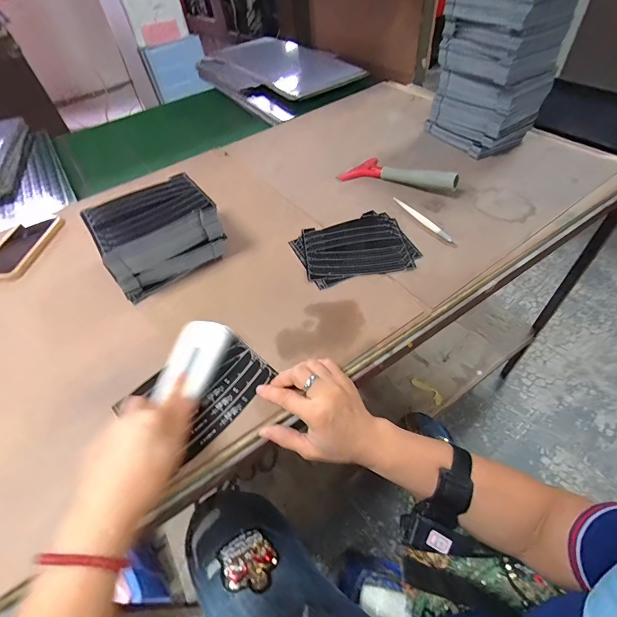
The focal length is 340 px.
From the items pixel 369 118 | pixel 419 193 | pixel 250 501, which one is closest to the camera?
pixel 250 501

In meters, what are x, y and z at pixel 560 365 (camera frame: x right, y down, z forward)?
(0.837, 0.188, 1.130)

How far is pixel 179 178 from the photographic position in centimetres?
52.5

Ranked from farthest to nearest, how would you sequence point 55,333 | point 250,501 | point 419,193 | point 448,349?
point 448,349, point 419,193, point 250,501, point 55,333

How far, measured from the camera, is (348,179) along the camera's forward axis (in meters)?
0.67

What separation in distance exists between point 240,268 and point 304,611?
0.47 metres

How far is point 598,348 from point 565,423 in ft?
1.01

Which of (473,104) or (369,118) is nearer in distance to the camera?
(473,104)

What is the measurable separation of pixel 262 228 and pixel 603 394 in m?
1.18

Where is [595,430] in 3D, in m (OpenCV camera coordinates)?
(0.853, 0.364, 1.012)

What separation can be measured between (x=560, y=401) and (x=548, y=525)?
0.93 m

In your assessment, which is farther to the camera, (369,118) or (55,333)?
(369,118)

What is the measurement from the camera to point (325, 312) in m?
0.46

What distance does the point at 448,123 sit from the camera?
0.69m

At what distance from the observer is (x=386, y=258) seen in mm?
514

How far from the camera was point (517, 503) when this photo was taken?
1.144ft

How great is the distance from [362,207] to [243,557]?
1.877 ft

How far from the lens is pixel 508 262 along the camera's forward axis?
48.7 centimetres

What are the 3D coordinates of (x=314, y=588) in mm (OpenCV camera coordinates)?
(8, 380, 463)

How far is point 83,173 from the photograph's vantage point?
34.62 inches

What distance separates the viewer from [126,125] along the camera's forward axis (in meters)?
1.12

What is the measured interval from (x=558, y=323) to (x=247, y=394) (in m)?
1.27

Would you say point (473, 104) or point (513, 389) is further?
point (513, 389)
